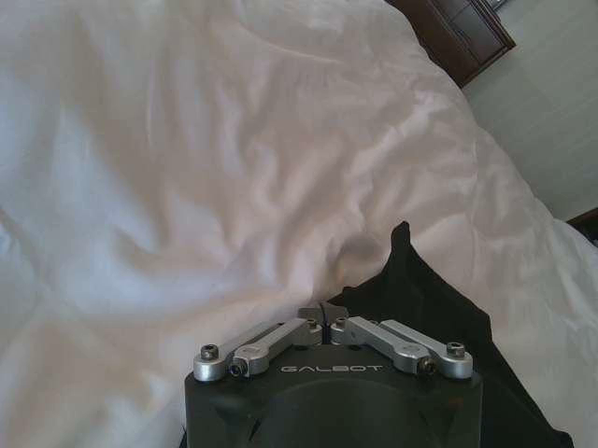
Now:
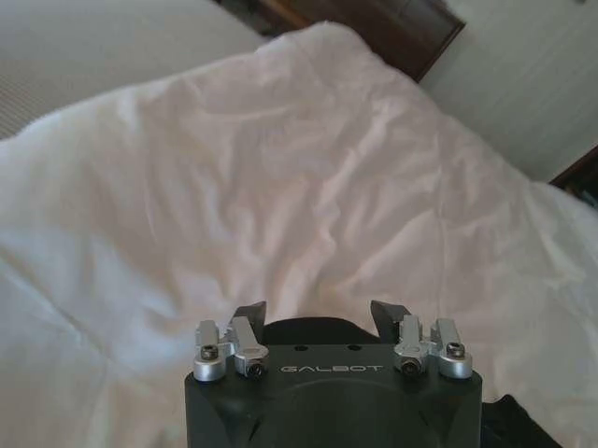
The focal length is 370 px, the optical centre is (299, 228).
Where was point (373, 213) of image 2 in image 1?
[406, 198]
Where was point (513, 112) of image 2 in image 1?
[539, 147]
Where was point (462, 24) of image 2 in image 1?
[511, 45]
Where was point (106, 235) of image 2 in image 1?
[84, 116]
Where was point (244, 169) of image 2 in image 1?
[276, 105]
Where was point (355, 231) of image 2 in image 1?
[385, 213]
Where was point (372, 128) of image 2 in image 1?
[414, 114]
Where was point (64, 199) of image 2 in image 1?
[32, 45]
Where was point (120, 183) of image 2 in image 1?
[119, 59]
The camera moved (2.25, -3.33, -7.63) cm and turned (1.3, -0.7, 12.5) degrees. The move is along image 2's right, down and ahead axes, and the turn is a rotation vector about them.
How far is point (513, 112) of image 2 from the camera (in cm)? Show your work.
Same point in image 1: (539, 147)
Lens distortion: small
Corrected for the turn = (539, 147) rotated by (-1.3, 0.7, -12.5) degrees = (521, 105)
Parallax in x = 521 - 513 = 8 px, too small to triangulate
Depth ≈ 295.5 cm
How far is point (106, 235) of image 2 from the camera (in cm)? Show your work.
Same point in image 1: (84, 116)
Lens distortion: small
Corrected for the turn = (84, 116) rotated by (-1.3, 0.7, -12.5) degrees = (73, 174)
Parallax in y = 174 - 235 = -61 px
Pixels from centre = 174 - 228 = -54 px
Depth = (focal length * move down - pixels from centre * move ahead) / parallax = (370 * (-3.33) - (-54) * (-7.63)) / (-61) = (-1232.1 - 412.02) / (-61) = -1644.12 / (-61) = 27.0 cm
